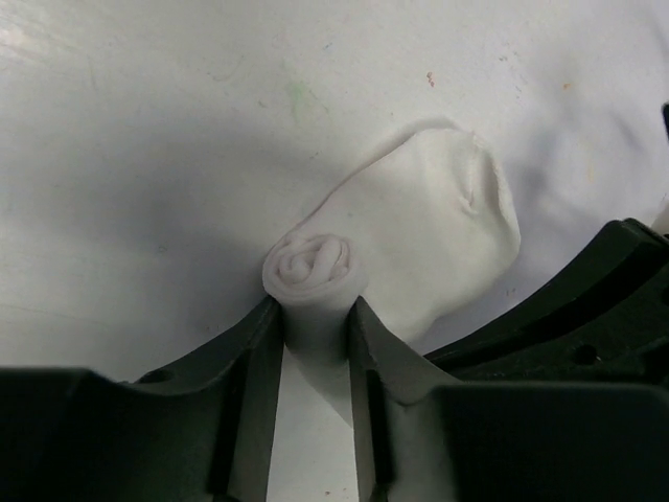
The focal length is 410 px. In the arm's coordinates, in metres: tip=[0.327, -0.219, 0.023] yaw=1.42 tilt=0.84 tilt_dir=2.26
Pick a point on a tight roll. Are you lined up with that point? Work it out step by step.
Tight roll: pixel (314, 270)
Where the gripper would land if lowered straight down: (316, 302)
Offset right in the image ≈ -0.003 m
Offset up in the image ≈ 0.015 m
Image right, in the arm's axes = (cos(yaw), sin(yaw)) = (cos(1.42), sin(1.42)) = (0.150, 0.989)
Image up, in the arm's axes = (-sin(yaw), cos(yaw)) = (-0.989, 0.150)
Move = offset right × image right + offset up × image up = -0.003 × (0.150, 0.989) + 0.015 × (-0.989, 0.150) = (-0.015, -0.001) m
New position = tip + move = (0.327, -0.219) + (-0.015, -0.001) = (0.312, -0.220) m
Length of the move = √((-0.015)² + (-0.001)²) = 0.015 m
Lined up (within 0.02 m)? 0.015 < 0.02, so yes
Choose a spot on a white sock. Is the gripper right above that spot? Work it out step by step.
White sock: pixel (439, 225)
Where the gripper would land if lowered straight down: (316, 302)
Offset right in the image ≈ 0.068 m
Offset up in the image ≈ 0.019 m
Image right, in the arm's axes = (cos(yaw), sin(yaw)) = (cos(1.42), sin(1.42)) = (0.150, 0.989)
Image up, in the arm's axes = (-sin(yaw), cos(yaw)) = (-0.989, 0.150)
Move = offset right × image right + offset up × image up = 0.068 × (0.150, 0.989) + 0.019 × (-0.989, 0.150) = (-0.009, 0.070) m
New position = tip + move = (0.327, -0.219) + (-0.009, 0.070) = (0.318, -0.149) m
Length of the move = √((-0.009)² + 0.070²) = 0.071 m
Lined up (within 0.02 m)? 0.071 ≥ 0.02, so no
